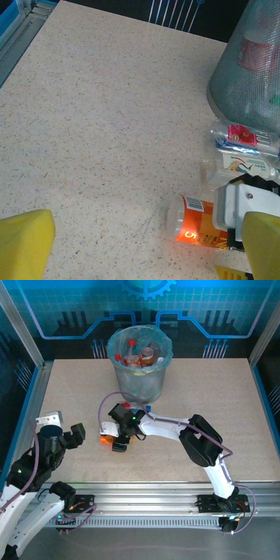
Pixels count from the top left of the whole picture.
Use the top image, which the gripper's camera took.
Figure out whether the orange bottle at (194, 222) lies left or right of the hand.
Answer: Should be right.
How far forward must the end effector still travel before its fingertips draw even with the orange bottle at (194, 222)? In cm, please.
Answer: The orange bottle at (194, 222) is 13.6cm ahead.
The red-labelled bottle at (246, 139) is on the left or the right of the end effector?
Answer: That's right.
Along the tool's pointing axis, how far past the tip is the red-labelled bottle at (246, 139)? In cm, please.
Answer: Around 27.1cm to go.
